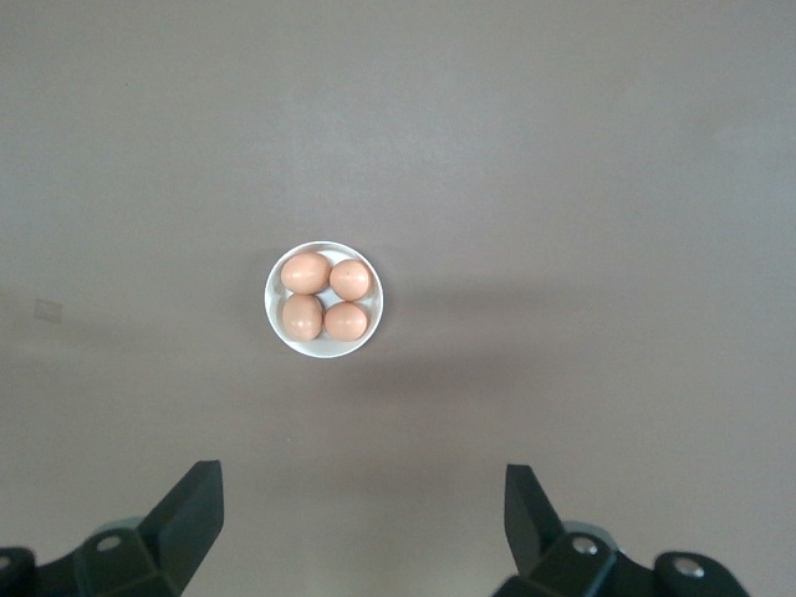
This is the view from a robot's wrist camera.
Width across the bowl, please. It measures about 0.120 meters.
Width across the egg at (305, 273), please. 0.046 meters, roughly.
Give the depth of the egg at (305, 273) relative to the camera. It's roughly 0.474 meters from the lens.
The bowl — depth? Roughly 0.499 meters from the viewpoint.
